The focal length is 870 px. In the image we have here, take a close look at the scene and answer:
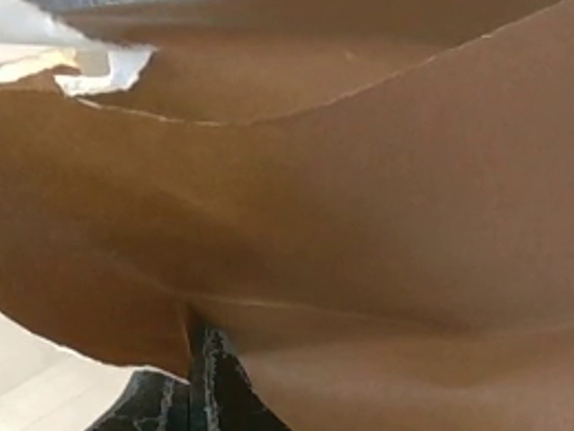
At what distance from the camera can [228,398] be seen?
0.355 feet

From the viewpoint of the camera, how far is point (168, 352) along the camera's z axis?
0.134 m

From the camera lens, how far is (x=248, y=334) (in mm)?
144

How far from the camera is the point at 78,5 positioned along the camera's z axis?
37.8cm
